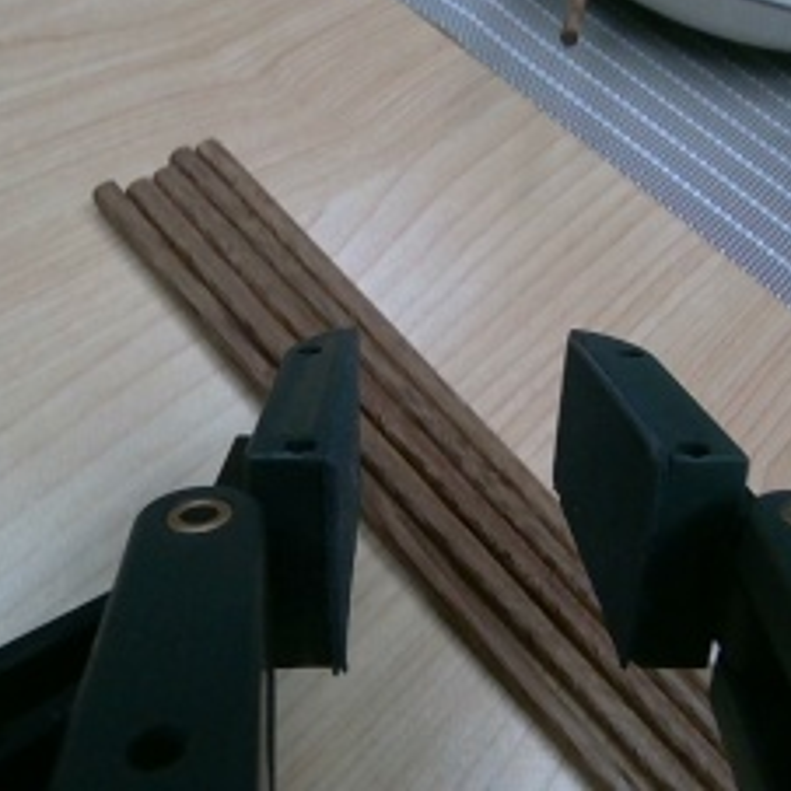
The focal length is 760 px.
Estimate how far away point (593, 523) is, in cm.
9.0
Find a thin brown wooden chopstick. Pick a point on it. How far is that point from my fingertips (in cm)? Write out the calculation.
Where the fingertips would meet: at (456, 422), depth ≈ 11.4 cm
Thin brown wooden chopstick: at (460, 509), depth ≈ 15.5 cm
Ahead = object depth - fingertip depth = 15.5 - 11.4 = 4.1 cm
Right of the fingertips ≈ 0.4 cm
Down from the fingertips ≈ 2.0 cm
Total distance = √(ahead² + right² + down²) = √(4.1² + 0.4² + 2.0²) = 4.6 cm
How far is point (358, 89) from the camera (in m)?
0.218
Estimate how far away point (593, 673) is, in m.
0.143
